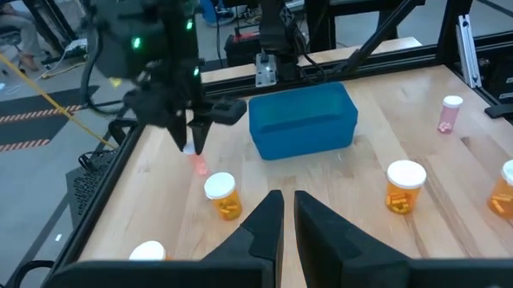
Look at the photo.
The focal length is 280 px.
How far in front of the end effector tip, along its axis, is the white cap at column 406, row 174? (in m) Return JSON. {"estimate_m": 0.230}
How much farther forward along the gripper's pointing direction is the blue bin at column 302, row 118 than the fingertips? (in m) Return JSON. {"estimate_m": 0.366}
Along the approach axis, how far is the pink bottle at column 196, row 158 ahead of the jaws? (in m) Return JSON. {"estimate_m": 0.352}
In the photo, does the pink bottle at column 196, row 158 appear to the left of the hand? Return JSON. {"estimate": true}
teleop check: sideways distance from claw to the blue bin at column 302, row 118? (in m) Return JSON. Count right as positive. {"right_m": 0.053}
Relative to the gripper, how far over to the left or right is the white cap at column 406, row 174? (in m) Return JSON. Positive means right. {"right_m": 0.171}
